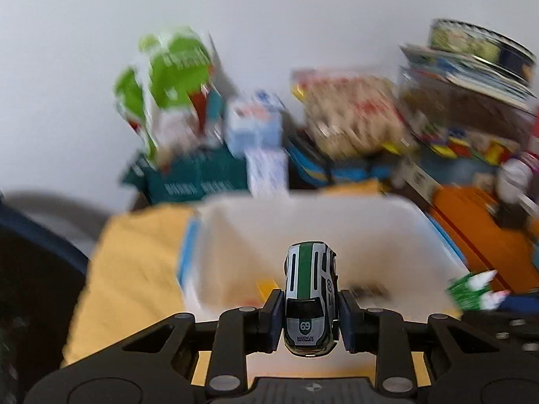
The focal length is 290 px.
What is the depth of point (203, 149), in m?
0.543
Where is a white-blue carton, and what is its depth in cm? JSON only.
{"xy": [260, 136], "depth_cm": 53.2}
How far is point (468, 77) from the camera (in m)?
0.426
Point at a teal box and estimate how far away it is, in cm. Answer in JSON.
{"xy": [201, 180], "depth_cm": 52.2}
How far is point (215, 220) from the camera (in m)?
0.312
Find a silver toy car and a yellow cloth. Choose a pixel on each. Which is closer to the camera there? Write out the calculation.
Silver toy car: at (310, 297), depth ≈ 13.1 cm
Yellow cloth: at (130, 266), depth ≈ 38.0 cm
Comparison: 13.1 < 38.0
Answer: silver toy car
